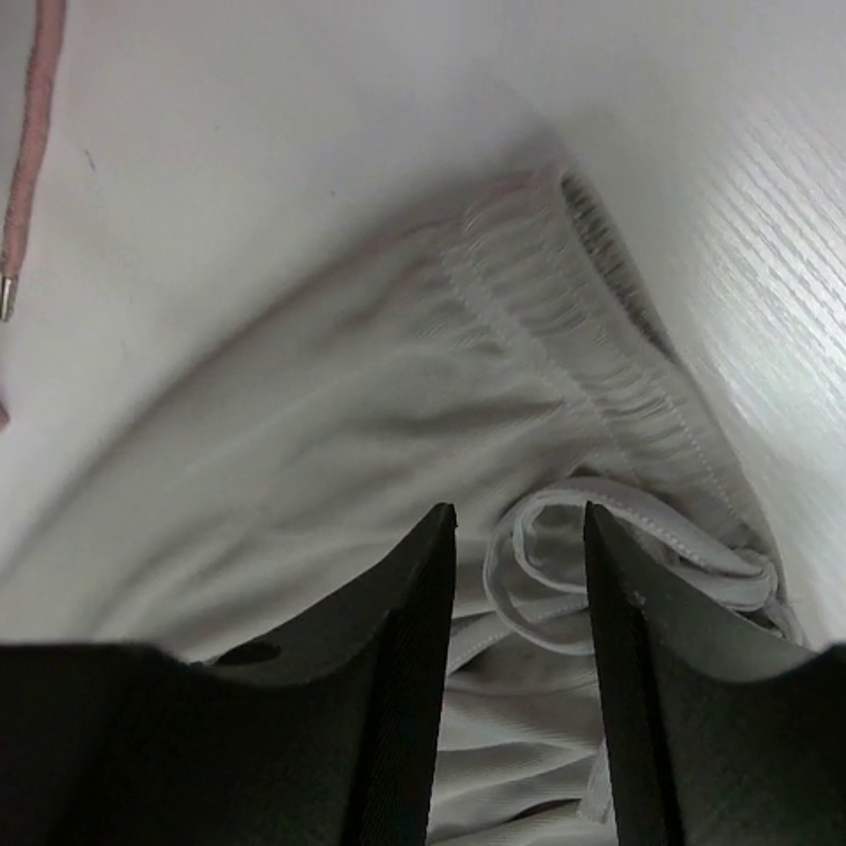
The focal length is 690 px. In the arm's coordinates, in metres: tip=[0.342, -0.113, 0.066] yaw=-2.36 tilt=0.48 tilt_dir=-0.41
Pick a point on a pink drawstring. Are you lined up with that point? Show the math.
Pink drawstring: pixel (44, 44)
Where the gripper would land: (550, 429)
Gap right in the picture ≈ -0.136 m
Gap up in the picture ≈ 0.098 m
Picture right, in the arm's axes = (cos(yaw), sin(yaw)) = (cos(-2.36), sin(-2.36)) = (-0.710, -0.704)
Picture up, in the arm's axes = (-sin(yaw), cos(yaw)) = (0.704, -0.710)
Move = gap right × picture right + gap up × picture up = -0.136 × (-0.710, -0.704) + 0.098 × (0.704, -0.710) = (0.166, 0.026) m
New position = tip + move = (0.342, -0.113) + (0.166, 0.026) = (0.508, -0.087) m
Distance to move = √(0.166² + 0.026²) = 0.168 m
Lined up (within 0.02 m)? 0.168 ≥ 0.02, so no
